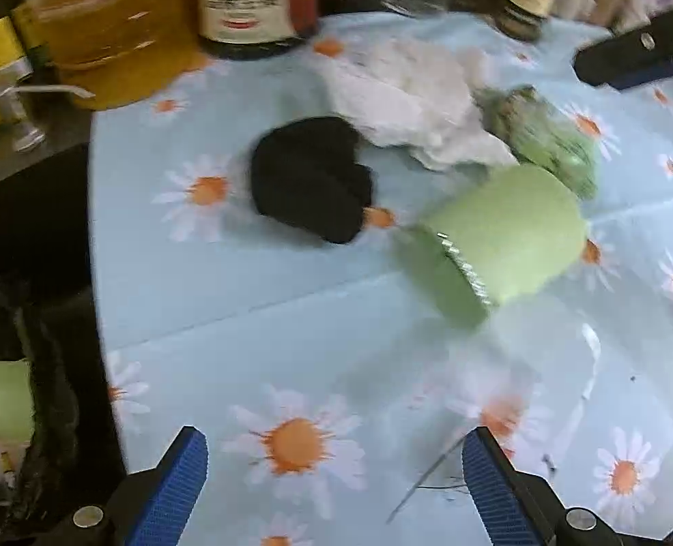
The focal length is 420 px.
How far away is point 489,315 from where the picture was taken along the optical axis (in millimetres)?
222

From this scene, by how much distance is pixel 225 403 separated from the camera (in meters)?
0.194

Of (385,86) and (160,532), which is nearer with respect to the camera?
(160,532)

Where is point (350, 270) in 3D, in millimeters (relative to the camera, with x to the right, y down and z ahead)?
(8, -2, 227)

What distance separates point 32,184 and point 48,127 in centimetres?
4.7

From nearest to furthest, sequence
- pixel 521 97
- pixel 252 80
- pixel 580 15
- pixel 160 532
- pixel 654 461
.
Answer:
pixel 160 532, pixel 654 461, pixel 521 97, pixel 252 80, pixel 580 15

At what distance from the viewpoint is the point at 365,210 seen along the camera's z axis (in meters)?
0.210

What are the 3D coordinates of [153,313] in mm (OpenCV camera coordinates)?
(-97, 20, 209)

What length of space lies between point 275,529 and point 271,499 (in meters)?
0.015

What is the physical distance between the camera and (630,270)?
244mm

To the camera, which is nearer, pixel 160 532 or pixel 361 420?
pixel 160 532

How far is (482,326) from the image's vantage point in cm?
21.9

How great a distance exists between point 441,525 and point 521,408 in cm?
7.5

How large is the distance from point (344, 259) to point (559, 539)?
0.182m

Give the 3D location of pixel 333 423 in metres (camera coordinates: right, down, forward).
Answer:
(-0.002, 0.072, 0.194)

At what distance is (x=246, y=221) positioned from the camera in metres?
0.235

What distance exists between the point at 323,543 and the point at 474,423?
0.097 metres

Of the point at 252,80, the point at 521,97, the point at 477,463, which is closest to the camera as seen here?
the point at 477,463

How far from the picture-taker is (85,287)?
40.0 cm

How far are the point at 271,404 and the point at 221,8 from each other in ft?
0.868

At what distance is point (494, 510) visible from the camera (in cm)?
8.3

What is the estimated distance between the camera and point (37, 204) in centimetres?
28.0

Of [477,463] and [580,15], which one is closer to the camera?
[477,463]
